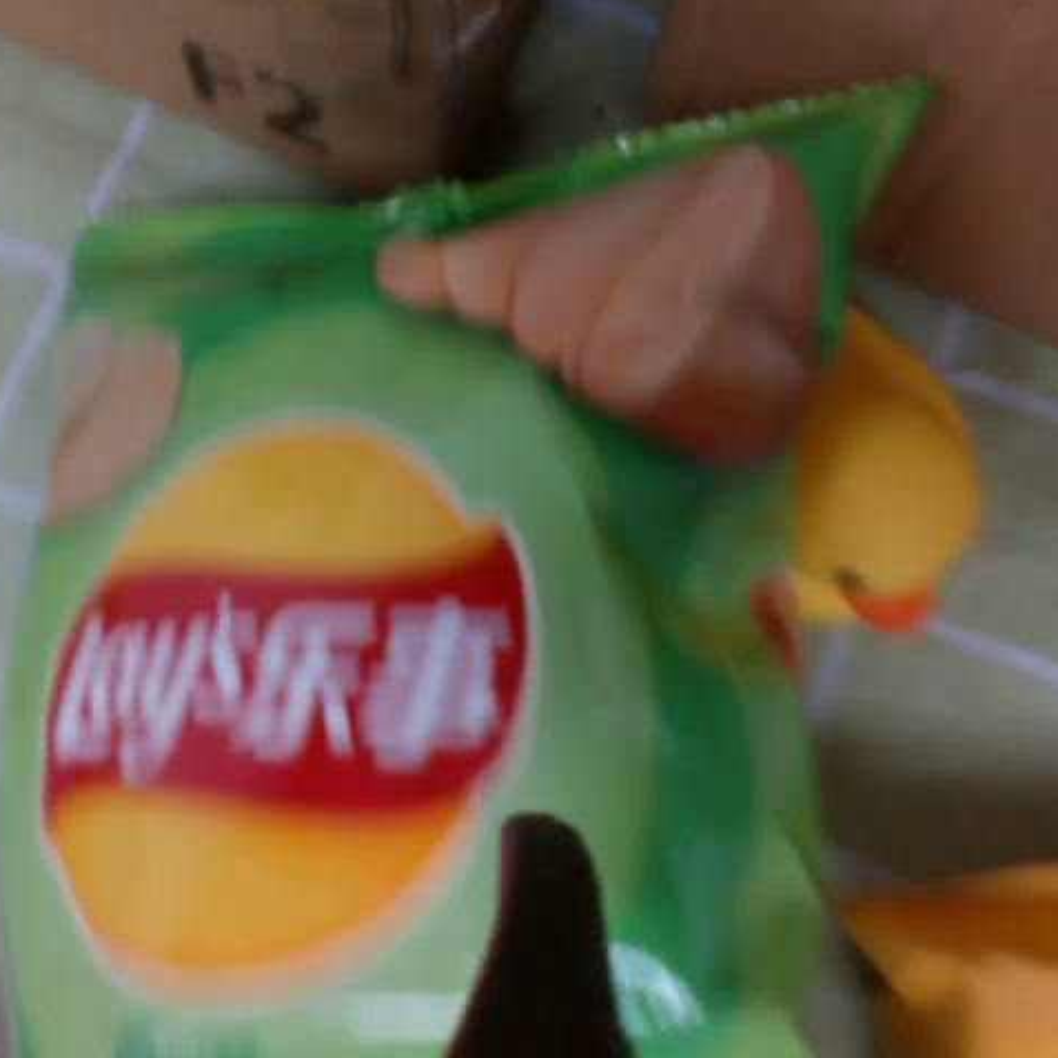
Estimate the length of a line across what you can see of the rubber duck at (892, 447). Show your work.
Actual span ≈ 4.1 cm
Edges: (870, 624), (906, 347)
Apparent span = √((906 − 870)² + (624 − 347)²) = 279 px
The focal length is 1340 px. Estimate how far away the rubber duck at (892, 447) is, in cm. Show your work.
Depth = focal length × actual span ÷ apparent span = 1340 × 4.1 ÷ 279 = 19.7 cm
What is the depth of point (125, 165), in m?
0.243
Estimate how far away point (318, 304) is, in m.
0.172
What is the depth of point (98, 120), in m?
0.245
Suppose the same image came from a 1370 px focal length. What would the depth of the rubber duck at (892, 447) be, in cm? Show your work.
Depth = focal length × actual span ÷ apparent span = 1370 × 4.1 ÷ 279 = 20.1 cm
